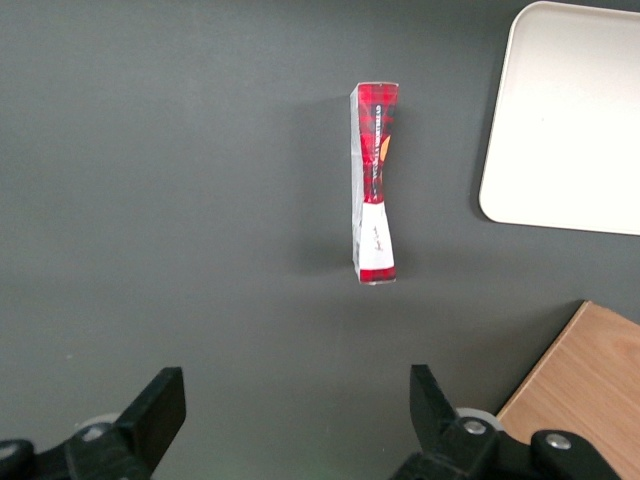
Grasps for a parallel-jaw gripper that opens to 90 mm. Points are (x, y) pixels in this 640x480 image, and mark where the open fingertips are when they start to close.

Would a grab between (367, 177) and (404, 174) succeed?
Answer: No

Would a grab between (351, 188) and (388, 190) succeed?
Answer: Yes

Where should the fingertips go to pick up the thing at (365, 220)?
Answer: [[350, 190], [387, 188]]

